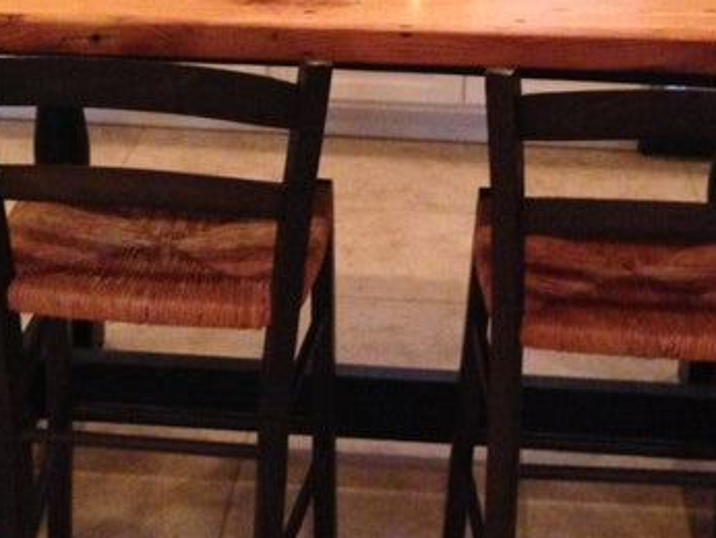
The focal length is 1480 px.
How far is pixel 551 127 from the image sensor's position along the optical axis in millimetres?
1498

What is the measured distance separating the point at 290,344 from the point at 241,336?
1224 mm

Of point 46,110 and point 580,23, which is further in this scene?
point 46,110

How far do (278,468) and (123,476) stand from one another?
2.37ft

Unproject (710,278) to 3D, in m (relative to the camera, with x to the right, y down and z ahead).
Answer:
(0.42, 0.01, 1.76)

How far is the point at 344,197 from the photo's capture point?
3.47 metres

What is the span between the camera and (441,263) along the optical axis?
317 cm

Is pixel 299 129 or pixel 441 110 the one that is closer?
pixel 299 129

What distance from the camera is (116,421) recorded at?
6.52 ft

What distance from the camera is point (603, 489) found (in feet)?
7.96

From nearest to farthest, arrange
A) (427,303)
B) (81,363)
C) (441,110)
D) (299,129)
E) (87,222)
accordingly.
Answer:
(299,129) < (87,222) < (81,363) < (427,303) < (441,110)

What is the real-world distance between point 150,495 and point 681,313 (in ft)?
3.34

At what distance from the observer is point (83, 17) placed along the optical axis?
1639 millimetres

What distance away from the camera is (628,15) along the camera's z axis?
5.54 feet

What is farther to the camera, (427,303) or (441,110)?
(441,110)

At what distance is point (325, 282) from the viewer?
6.62ft

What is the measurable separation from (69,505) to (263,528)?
1.68 feet

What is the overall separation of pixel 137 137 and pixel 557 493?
1768mm

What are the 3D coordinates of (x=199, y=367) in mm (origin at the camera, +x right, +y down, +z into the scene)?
(-231, 143, 2178)

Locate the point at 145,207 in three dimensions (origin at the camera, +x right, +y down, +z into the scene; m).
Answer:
(-0.25, -0.07, 1.72)

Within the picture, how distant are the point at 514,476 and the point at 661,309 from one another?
10.1 inches

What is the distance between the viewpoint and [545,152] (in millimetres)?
3744

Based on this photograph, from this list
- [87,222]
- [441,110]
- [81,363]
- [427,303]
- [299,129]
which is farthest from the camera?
[441,110]
